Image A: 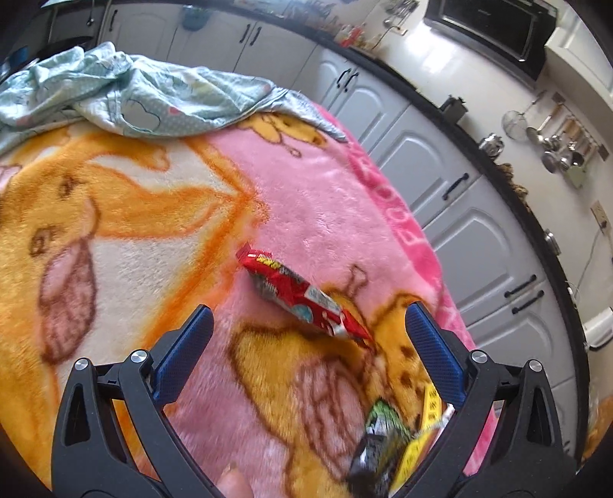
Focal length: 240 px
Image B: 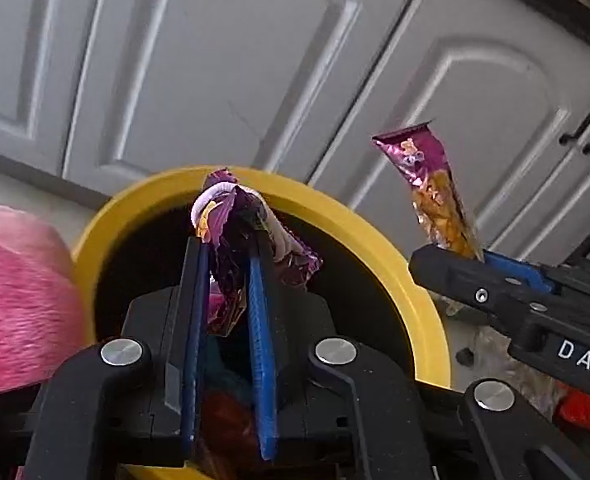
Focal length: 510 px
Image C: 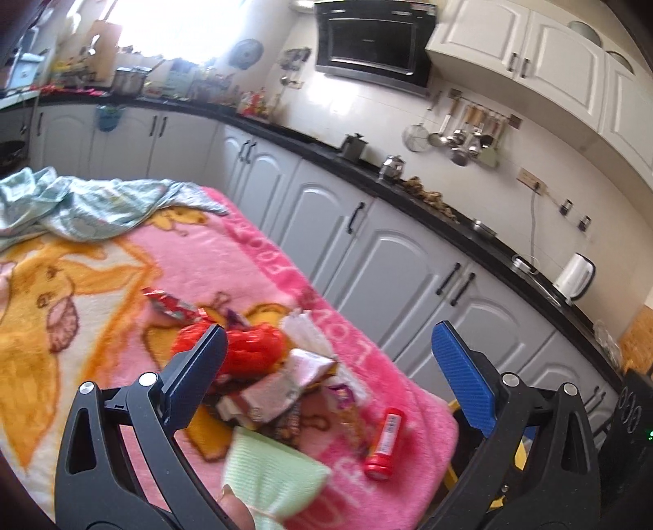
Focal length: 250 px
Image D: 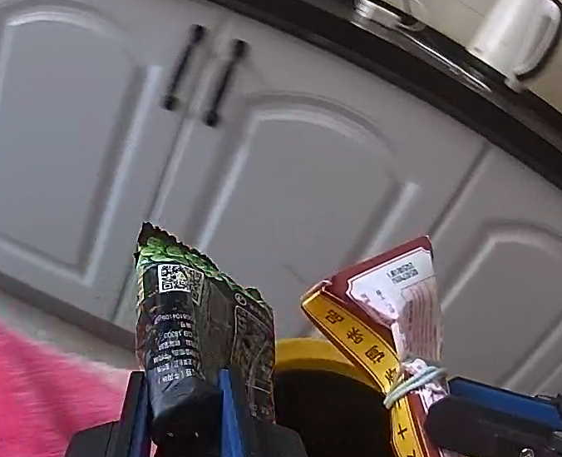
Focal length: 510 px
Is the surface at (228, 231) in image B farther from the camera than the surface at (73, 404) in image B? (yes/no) Yes.
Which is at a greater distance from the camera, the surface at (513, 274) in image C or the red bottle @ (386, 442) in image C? surface at (513, 274) in image C
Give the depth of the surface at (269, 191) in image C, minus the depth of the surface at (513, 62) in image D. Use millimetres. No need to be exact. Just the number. 228
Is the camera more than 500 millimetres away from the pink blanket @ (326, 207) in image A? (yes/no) No.
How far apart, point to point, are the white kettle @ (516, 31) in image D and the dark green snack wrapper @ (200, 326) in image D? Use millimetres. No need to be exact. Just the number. 1057
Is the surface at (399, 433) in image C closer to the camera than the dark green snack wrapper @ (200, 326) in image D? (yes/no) No.
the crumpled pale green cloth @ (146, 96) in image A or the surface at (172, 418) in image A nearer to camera surface at (172, 418) in image A
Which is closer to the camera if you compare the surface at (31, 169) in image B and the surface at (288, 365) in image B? surface at (288, 365) in image B
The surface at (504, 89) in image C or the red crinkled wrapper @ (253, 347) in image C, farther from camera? surface at (504, 89) in image C
